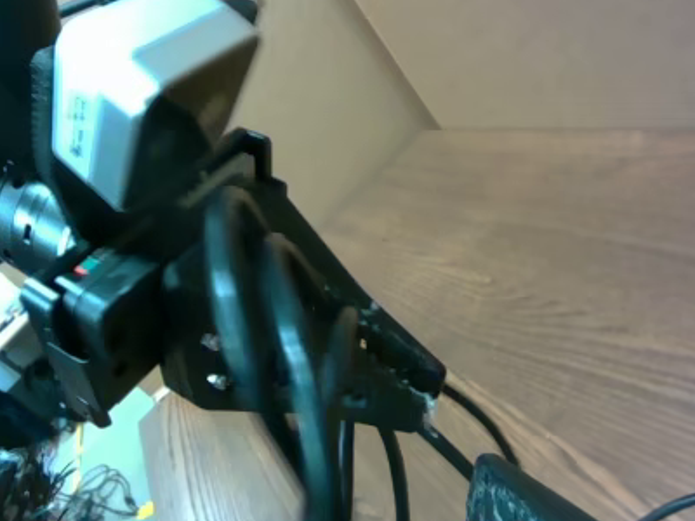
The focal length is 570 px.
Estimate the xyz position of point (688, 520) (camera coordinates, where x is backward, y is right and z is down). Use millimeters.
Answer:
(-408, 226, 175)

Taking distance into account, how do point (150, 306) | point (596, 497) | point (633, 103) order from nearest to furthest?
point (150, 306)
point (596, 497)
point (633, 103)

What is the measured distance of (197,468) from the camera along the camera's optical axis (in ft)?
2.625

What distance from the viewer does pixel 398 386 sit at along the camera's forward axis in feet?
0.520

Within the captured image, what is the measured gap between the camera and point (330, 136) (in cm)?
107.9

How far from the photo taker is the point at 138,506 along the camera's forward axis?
2.223 m

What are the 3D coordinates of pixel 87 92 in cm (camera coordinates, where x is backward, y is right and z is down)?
(-11.1, -5.4, -3.5)

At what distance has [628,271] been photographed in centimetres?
59.1

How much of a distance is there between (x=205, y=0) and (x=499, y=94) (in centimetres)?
83.1

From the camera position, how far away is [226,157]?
190 millimetres

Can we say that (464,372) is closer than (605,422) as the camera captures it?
No

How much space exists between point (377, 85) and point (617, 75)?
1.576ft

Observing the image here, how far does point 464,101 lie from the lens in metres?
0.978

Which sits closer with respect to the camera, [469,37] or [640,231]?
[640,231]

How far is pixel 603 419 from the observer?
49.5 cm

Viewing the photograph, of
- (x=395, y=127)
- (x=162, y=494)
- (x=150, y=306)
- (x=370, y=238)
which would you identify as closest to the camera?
(x=150, y=306)

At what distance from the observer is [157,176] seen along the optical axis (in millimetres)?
135

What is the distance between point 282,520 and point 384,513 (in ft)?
0.454

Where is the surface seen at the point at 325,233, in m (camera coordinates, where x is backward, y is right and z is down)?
(-1.089, -0.046, -0.051)

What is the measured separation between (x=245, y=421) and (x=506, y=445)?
1.350 feet

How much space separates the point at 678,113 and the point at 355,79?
0.553 m

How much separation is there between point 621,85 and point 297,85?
0.531 metres
